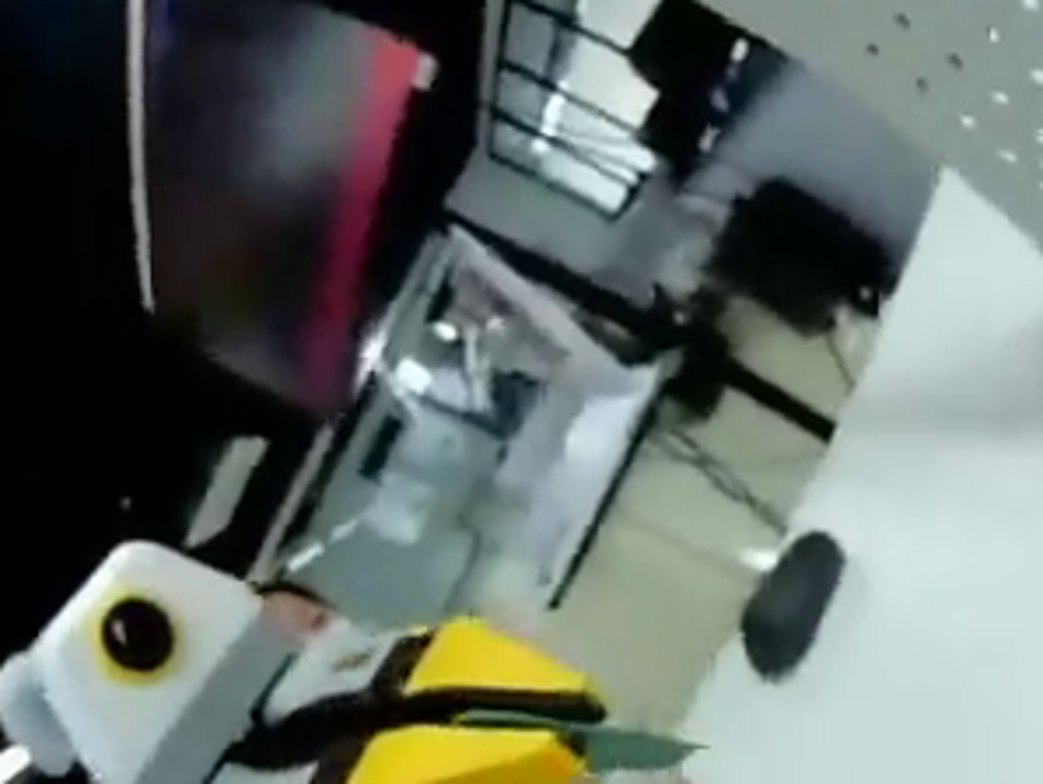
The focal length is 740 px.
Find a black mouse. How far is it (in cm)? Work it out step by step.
Pixel: (789, 607)
Edge pixels: (756, 669), (823, 534)
Size in pixels = sqrt((823 - 756)^2 + (669 - 534)^2) = 151 px
True size: about 9.6 cm
Distance from the camera = focal length * true size / size in pixels = 740 * 9.6 / 151 = 47.0 cm
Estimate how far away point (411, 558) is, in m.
5.717
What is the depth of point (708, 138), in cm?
245.2
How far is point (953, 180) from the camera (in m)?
0.527
